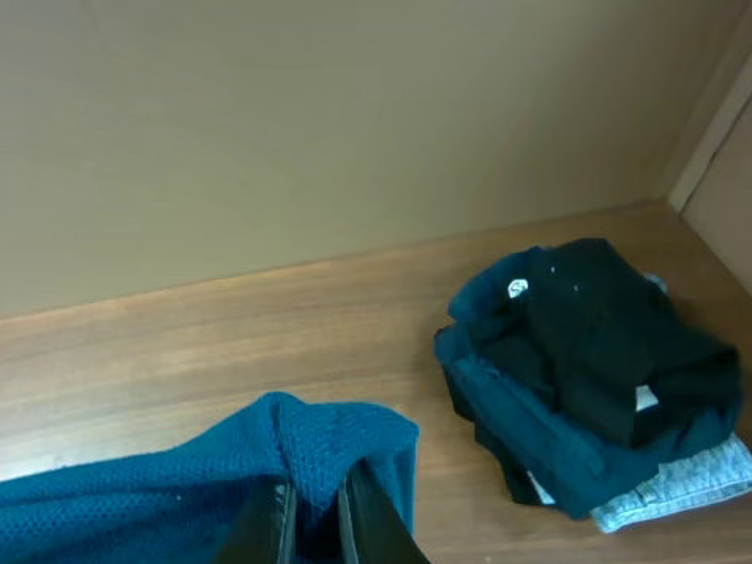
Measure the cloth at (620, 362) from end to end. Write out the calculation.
Actual size ≈ 25.7 cm
Edges: (500, 262), (689, 420)
Apparent size = √((689 − 500)² + (420 − 262)²) = 246 px
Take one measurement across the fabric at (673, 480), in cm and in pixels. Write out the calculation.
Actual size ≈ 4.3 cm
Edges: (667, 465), (685, 508)
Apparent size = √((685 − 667)² + (508 − 465)²) = 47 px
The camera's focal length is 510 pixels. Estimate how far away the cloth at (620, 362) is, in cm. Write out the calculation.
Distance from the camera = focal length × actual size / apparent size = 510 × 25.7 / 246 = 53.3 cm
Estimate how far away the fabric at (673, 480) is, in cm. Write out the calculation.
Distance from the camera = focal length × actual size / apparent size = 510 × 4.3 / 47 = 46.7 cm
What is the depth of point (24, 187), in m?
0.694
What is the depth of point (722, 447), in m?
0.504
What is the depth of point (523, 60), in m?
0.628
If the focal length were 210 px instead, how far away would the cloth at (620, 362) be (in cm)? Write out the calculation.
Distance from the camera = focal length × actual size / apparent size = 210 × 25.7 / 246 = 21.9 cm
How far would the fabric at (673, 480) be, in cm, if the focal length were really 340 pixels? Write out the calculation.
Distance from the camera = focal length × actual size / apparent size = 340 × 4.3 / 47 = 31.1 cm
